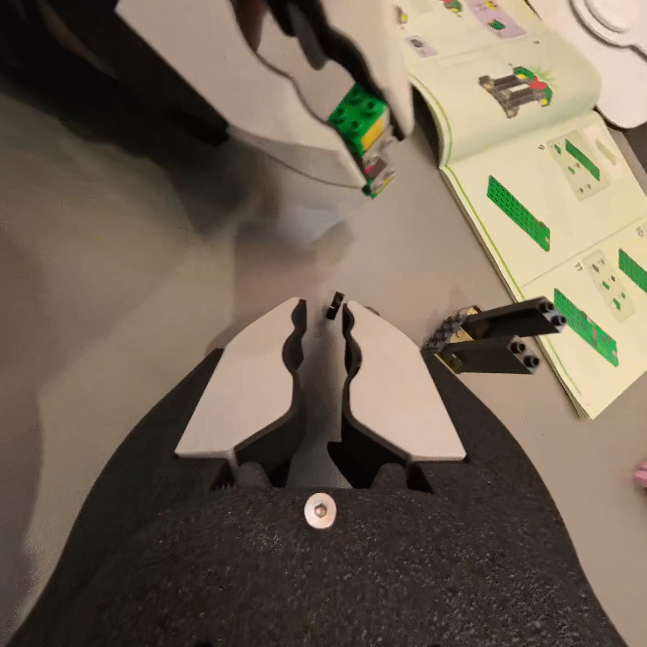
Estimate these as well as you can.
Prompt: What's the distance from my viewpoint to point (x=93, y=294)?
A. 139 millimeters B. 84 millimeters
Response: A

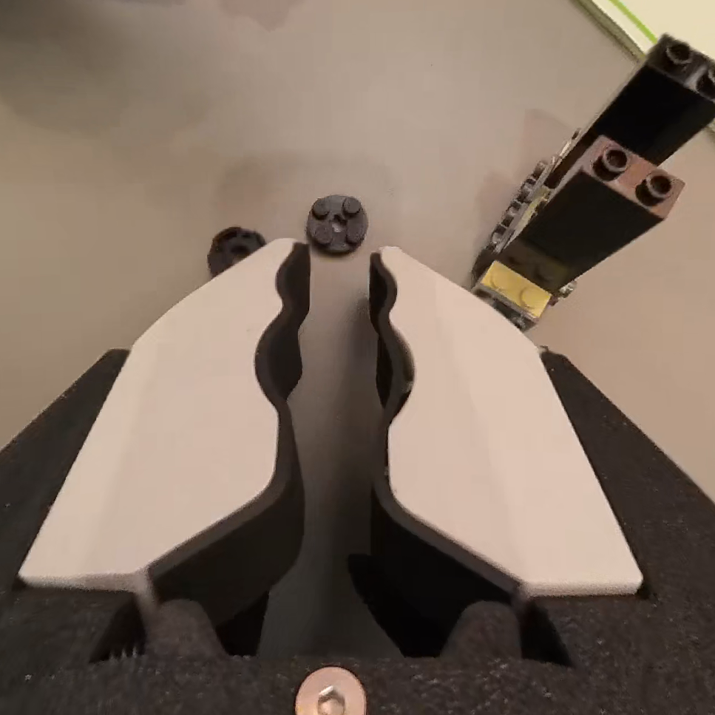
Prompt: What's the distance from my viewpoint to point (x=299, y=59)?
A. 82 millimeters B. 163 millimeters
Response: B

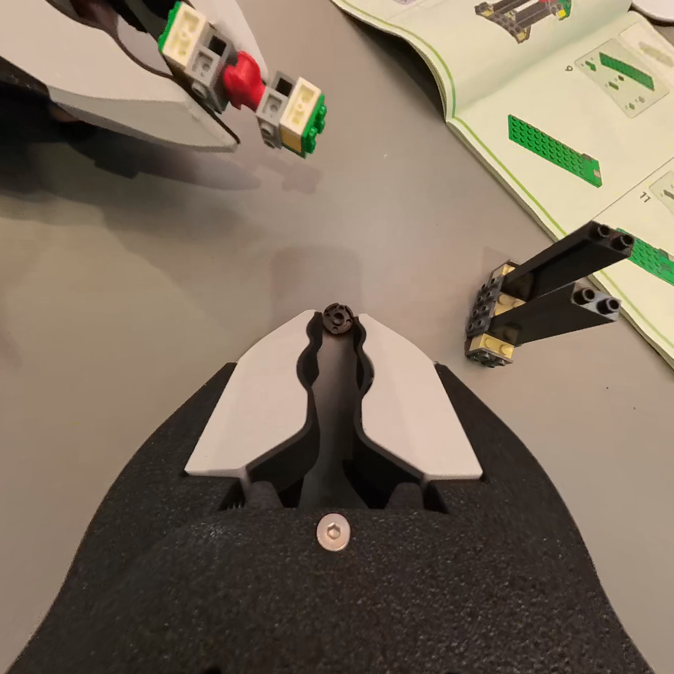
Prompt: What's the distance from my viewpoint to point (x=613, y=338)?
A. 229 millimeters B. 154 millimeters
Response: B

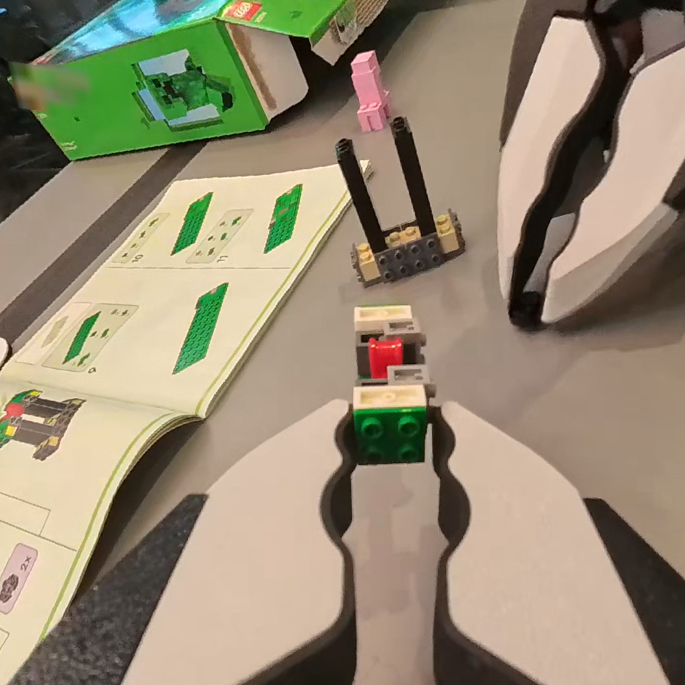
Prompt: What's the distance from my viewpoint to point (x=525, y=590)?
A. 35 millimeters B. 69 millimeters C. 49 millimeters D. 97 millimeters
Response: B

